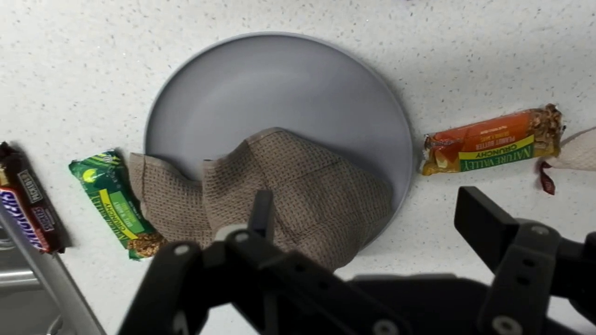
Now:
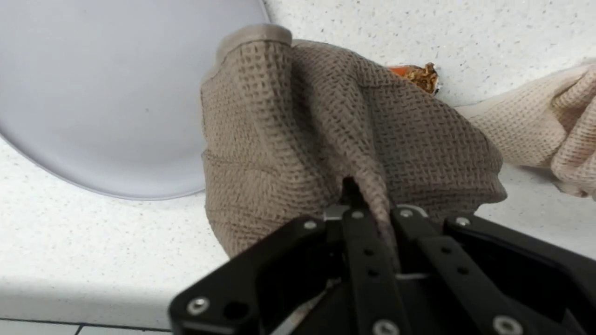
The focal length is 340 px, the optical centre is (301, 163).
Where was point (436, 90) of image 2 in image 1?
[560, 124]
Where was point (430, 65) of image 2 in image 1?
[552, 106]
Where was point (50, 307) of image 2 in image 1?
out of view
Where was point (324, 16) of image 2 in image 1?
[443, 90]
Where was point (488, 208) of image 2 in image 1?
out of view
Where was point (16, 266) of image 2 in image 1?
out of view
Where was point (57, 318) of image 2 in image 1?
out of view
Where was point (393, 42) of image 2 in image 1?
[510, 94]
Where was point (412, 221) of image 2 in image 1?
on the gripper
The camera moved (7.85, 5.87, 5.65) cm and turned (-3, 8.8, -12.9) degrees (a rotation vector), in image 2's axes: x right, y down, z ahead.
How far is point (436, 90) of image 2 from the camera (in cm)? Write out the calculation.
In image 1: (560, 124)
Lens distortion: small
Corrected for the turn = (560, 124) rotated by (3, -8.8, 12.9) degrees = (490, 159)
Parallax in y = 159 - 90 = 69 px
Pixels from centre = 159 - 163 = -4 px
Depth = (focal length · move down - pixels from centre · move ahead) / parallax = (340 · 5.87 - (-4) · 5.65) / 69 = (1995.8 - (-22.6)) / 69 = 2018.4 / 69 = 29.3 cm
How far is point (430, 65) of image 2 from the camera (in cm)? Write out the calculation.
In image 1: (552, 106)
Lens distortion: small
Corrected for the turn = (552, 106) rotated by (3, -8.8, 12.9) degrees = (488, 141)
Parallax in y = 141 - 65 = 76 px
Pixels from centre = 141 - 163 = -22 px
Depth = (focal length · move down - pixels from centre · move ahead) / parallax = (340 · 5.87 - (-22) · 5.65) / 76 = (1995.8 - (-124.3)) / 76 = 2120.1 / 76 = 27.9 cm
